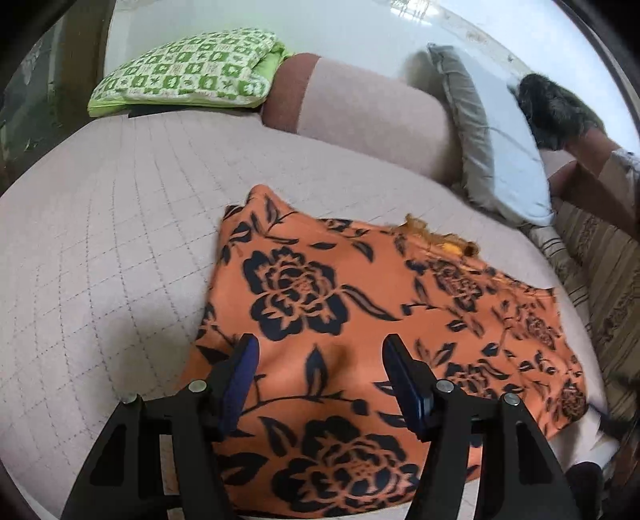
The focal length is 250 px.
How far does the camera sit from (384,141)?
523mm

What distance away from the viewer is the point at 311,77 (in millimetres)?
468

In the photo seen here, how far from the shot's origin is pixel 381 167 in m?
0.503

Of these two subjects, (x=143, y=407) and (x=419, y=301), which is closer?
(x=143, y=407)

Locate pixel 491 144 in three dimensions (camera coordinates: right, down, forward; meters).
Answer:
(0.407, -0.302, 0.412)

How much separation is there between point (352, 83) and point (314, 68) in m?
0.105

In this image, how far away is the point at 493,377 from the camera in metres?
0.175

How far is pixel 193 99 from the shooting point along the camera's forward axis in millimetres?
407

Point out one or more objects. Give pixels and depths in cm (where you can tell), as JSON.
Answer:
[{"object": "grey-blue pillow", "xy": [504, 152], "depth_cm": 42.2}, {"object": "pale quilted bed", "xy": [100, 260]}, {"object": "pink bolster", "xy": [360, 108], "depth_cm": 49.1}]

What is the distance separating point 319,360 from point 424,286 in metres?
0.134

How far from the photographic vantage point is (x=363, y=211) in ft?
1.103

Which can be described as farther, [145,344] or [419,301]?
[419,301]

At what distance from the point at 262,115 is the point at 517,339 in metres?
0.668

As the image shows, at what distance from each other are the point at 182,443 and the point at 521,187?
2.461 ft

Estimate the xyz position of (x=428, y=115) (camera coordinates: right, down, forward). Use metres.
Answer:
(0.287, -0.410, 0.497)

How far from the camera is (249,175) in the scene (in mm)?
332

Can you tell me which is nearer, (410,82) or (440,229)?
(440,229)

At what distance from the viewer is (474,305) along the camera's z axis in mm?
234
